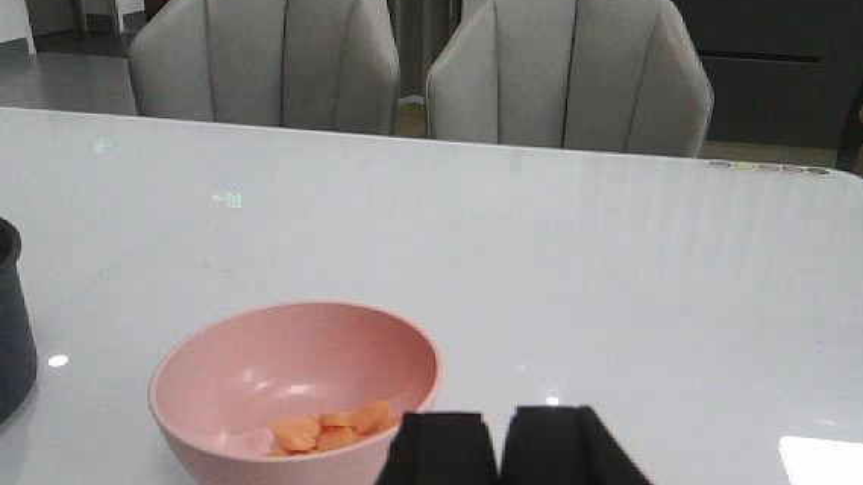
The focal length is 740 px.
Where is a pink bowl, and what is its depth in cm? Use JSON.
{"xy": [267, 364], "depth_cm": 41.6}
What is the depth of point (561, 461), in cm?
10.3
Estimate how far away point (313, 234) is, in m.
0.651
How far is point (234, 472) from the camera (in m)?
0.305
